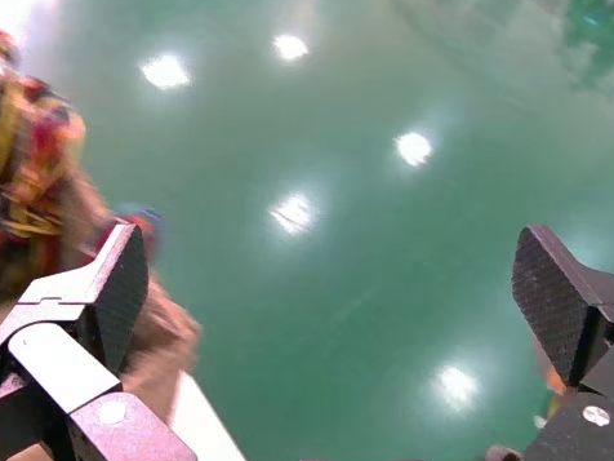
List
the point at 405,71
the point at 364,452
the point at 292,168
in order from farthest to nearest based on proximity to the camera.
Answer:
1. the point at 405,71
2. the point at 292,168
3. the point at 364,452

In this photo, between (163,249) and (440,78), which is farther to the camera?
(440,78)

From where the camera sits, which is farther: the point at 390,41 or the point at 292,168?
the point at 390,41

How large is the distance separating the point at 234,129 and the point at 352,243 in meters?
0.544

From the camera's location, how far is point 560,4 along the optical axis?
4.106 metres

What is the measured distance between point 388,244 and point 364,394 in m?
0.528

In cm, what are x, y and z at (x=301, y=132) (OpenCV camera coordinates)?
(-2.2, -34.5, 196.6)

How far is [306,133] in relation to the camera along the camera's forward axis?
1.968 meters

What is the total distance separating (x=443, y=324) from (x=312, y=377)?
46.9 centimetres

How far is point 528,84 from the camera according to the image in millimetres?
2975

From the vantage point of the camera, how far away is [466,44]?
300.7 cm

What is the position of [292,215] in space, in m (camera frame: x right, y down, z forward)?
(-0.046, -0.048, 1.684)

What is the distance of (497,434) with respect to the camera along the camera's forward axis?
4.768ft

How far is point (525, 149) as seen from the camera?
2504 mm

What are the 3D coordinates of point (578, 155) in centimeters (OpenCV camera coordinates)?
(127.1, -35.3, 264.8)

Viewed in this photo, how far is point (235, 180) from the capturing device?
1.693m

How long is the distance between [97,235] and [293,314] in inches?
44.41

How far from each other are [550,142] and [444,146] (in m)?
0.699

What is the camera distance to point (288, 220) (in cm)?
166.8

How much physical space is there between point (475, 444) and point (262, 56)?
5.096 ft

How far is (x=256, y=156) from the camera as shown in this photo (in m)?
1.790

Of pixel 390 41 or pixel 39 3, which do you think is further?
pixel 390 41

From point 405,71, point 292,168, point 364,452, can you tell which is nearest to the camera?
point 364,452
